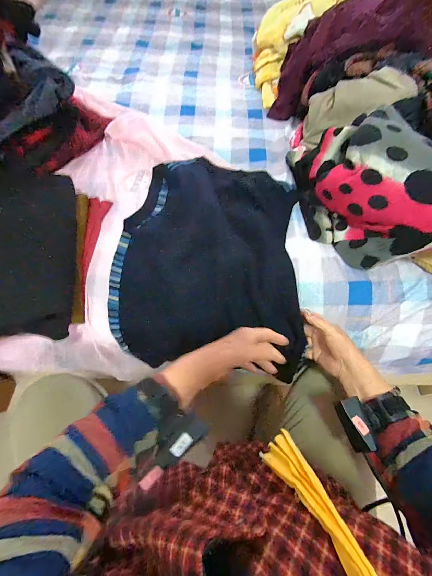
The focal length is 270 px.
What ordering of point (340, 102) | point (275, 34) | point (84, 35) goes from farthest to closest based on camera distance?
1. point (84, 35)
2. point (275, 34)
3. point (340, 102)

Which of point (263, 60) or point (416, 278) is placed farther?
point (263, 60)

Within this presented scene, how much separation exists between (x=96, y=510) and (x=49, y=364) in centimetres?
44.0

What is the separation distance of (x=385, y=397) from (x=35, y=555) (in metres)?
0.424

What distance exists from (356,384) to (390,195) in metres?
0.325

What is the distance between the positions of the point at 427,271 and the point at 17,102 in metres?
0.893

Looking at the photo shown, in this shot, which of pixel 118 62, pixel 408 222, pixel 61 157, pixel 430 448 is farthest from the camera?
pixel 118 62

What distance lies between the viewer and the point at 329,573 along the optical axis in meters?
0.184

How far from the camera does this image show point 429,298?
0.517 meters

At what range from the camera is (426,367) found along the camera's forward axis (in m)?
0.641

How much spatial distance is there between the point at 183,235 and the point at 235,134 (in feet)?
1.206

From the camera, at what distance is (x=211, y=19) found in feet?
3.724

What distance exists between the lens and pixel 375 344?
55.8 centimetres

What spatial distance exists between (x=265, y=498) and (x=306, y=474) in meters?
0.046

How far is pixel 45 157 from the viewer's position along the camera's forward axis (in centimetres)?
65.0

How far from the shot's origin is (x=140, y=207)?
64.9 cm

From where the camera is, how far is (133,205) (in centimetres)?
64.8

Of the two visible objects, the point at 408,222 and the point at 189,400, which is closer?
the point at 189,400

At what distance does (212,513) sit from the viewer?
0.237 m

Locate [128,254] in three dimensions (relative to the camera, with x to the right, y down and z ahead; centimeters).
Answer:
(-17.9, -6.8, 55.9)

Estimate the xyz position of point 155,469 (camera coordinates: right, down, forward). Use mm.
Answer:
(-70, 208, 314)

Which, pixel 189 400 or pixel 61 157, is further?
pixel 61 157

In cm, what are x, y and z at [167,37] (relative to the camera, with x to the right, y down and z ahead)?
(-18.1, -93.5, 102.2)
